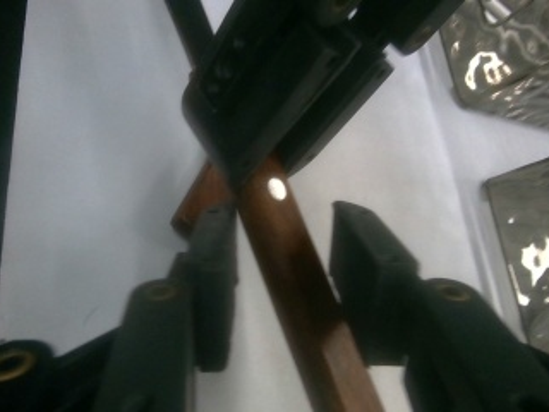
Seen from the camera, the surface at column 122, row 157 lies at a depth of 0.126 m.
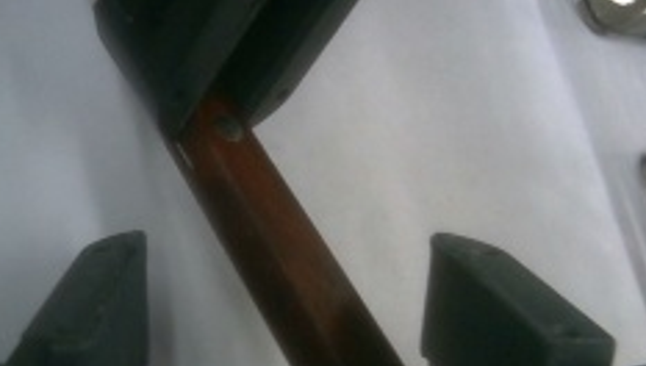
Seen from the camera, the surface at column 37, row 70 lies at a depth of 0.124 m.
